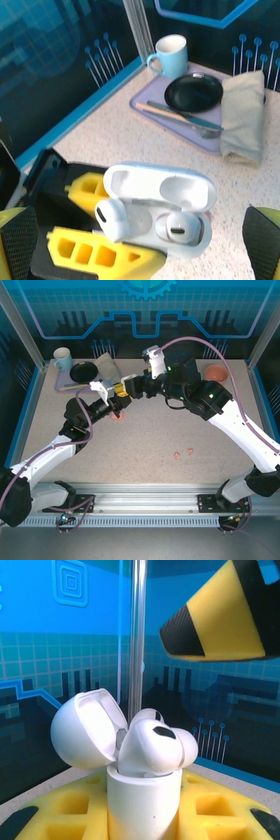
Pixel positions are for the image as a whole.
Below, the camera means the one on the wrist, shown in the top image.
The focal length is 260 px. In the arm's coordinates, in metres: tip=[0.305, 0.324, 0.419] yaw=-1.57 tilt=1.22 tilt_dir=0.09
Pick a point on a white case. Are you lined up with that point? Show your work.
White case: pixel (156, 208)
Spot straight below the gripper: (167, 264)
Gap right in the picture: about -0.001 m
Gap up in the picture: about 0.023 m
Picture right, in the arm's axes = (cos(yaw), sin(yaw)) = (cos(-1.57), sin(-1.57)) = (0.001, -1.000)
Picture up, in the arm's axes = (-sin(yaw), cos(yaw)) = (1.000, 0.001)
Move = gap right * picture right + gap up * picture up = -0.001 * (0.001, -1.000) + 0.023 * (1.000, 0.001) = (0.023, 0.001) m
New position = tip + move = (0.305, 0.324) + (0.023, 0.001) = (0.328, 0.325) m
Length of the move = sqrt(0.023^2 + 0.001^2) = 0.023 m
Lined up (within 0.02 m)? 0.023 >= 0.02, so no
